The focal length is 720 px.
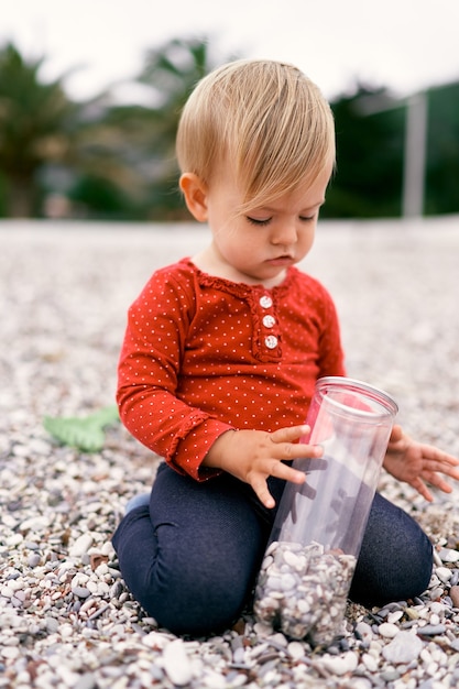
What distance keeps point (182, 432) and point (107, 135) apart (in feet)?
50.1

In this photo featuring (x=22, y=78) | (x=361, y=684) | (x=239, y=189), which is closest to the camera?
(x=361, y=684)

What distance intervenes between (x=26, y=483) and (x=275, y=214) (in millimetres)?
1430

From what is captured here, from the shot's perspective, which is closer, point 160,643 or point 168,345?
point 160,643

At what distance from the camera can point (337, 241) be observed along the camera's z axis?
35.3ft

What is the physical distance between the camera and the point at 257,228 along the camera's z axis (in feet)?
6.69

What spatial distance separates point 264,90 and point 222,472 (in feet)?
3.54

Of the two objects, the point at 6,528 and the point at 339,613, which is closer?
the point at 339,613

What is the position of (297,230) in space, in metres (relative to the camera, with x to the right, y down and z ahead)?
(0.20, -0.33, 2.06)

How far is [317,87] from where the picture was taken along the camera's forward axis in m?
2.16

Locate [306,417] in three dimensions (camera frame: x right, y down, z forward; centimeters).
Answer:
(23, 22, 213)

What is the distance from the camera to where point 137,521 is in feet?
6.88

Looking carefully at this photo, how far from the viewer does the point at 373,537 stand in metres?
2.04

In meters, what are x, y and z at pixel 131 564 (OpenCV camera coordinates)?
(-0.26, 0.59, 1.92)

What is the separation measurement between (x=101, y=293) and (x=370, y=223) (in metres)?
9.06

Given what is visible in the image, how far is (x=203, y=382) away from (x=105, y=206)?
1915 centimetres

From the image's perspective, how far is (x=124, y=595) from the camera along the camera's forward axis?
1.98m

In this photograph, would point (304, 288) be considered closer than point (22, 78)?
Yes

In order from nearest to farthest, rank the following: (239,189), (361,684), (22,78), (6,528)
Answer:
(361,684) → (239,189) → (6,528) → (22,78)

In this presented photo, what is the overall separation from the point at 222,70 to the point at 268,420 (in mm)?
1061

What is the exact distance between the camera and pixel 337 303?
21.5 ft

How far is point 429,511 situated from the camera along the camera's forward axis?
2.59 meters

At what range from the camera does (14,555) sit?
2205 millimetres
